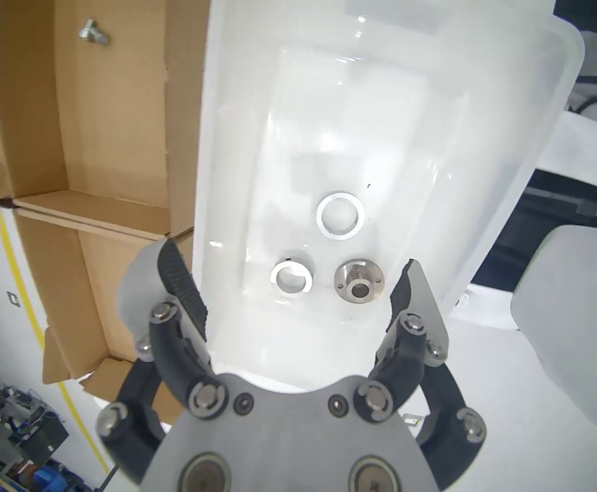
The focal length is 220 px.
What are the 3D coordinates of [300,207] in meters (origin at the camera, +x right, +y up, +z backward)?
(0.010, 0.045, -0.240)

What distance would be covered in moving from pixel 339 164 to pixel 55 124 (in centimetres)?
34.6

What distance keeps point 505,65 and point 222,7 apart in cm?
25.3

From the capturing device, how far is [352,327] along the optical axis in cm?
28.7

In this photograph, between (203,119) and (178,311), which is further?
(203,119)

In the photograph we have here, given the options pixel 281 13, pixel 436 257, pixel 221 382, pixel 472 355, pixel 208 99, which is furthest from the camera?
pixel 472 355

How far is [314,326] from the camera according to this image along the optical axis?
296 millimetres

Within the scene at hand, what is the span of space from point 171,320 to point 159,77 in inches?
10.26

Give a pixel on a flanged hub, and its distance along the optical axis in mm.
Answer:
(359, 284), 243 mm

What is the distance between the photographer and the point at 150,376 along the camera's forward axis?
0.076 m

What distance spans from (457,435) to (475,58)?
0.871 feet

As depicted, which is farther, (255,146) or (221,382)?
(255,146)

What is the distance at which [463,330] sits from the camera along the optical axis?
102.1 centimetres

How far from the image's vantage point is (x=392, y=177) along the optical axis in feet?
0.708

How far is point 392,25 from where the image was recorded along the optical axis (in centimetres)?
17.1

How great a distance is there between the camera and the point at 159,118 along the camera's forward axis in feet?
0.754

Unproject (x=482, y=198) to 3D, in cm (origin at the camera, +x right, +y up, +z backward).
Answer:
(18.6, 4.9, -20.7)

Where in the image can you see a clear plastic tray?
[513,140]

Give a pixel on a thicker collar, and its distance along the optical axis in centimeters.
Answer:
[291, 278], 27.2 centimeters

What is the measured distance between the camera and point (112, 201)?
0.871ft

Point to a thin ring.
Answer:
(340, 215)
